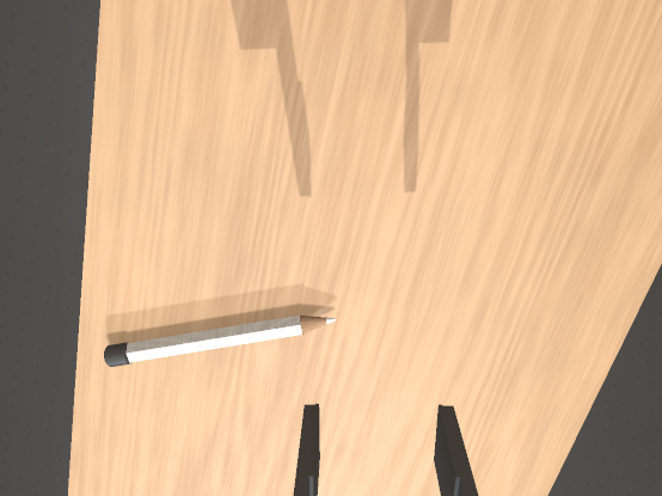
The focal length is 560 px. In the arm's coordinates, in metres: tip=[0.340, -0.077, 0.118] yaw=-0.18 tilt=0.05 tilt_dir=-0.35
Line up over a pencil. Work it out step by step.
Pencil: at (212, 340)
Where the gripper would land: (357, 300)
Offset right in the image ≈ -0.067 m
Offset up in the image ≈ -0.014 m
Image right, in the arm's axes = (cos(yaw), sin(yaw)) = (cos(-0.18), sin(-0.18)) = (0.984, -0.179)
Image up, in the arm's axes = (-sin(yaw), cos(yaw)) = (0.179, 0.984)
Move = offset right * image right + offset up * image up = -0.067 * (0.984, -0.179) + (-0.014) * (0.179, 0.984) = (-0.068, -0.002) m
New position = tip + move = (0.340, -0.077) + (-0.068, -0.002) = (0.272, -0.079) m
Distance to move = sqrt((-0.068)^2 + (-0.002)^2) = 0.068 m
Already lined up (within 0.02 m)? 0.068 >= 0.02, so no
